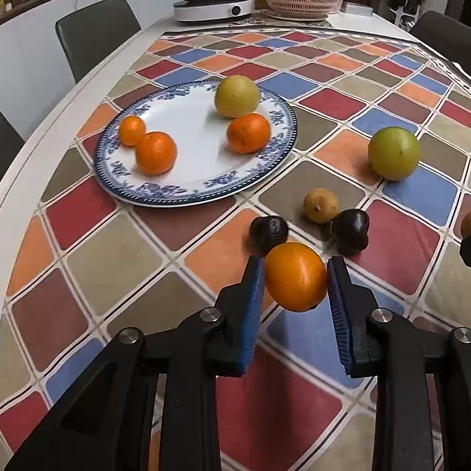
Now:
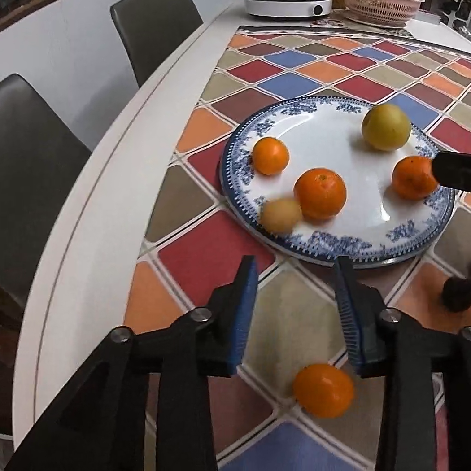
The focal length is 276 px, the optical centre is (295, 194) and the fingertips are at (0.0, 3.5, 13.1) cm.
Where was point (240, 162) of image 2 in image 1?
[111, 138]
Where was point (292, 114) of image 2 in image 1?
[167, 99]
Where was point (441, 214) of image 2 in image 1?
[269, 163]
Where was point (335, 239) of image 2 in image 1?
[158, 187]
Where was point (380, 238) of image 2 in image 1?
[197, 185]
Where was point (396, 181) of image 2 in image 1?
[227, 139]
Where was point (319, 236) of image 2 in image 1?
[146, 186]
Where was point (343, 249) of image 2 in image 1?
[161, 194]
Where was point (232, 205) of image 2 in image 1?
[94, 168]
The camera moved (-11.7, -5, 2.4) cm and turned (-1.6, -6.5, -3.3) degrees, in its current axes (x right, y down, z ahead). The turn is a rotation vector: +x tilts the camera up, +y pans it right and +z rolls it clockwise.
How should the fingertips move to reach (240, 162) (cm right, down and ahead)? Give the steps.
In image 1: (111, 138)
Lens distortion: too large to triangulate
Depth ≈ 24.3 cm
Right of the camera ≈ -5.0 cm
Down from the camera ≈ -2.8 cm
Offset = (right, down, depth) - fingertips = (-5.0, -2.8, 24.3) - (0.0, 3.5, 13.1) = (-5.0, -6.3, 11.2) cm
Would closing now pinch that exact spot? no
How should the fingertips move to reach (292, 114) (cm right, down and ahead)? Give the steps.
In image 1: (167, 99)
Lens distortion: too large to triangulate
Depth ≈ 29.9 cm
Right of the camera ≈ -0.4 cm
Down from the camera ≈ -8.9 cm
Offset = (right, down, depth) - fingertips = (-0.4, -8.9, 29.9) - (0.0, 3.5, 13.1) = (-0.4, -12.4, 16.8) cm
Would closing now pinch that exact spot? no
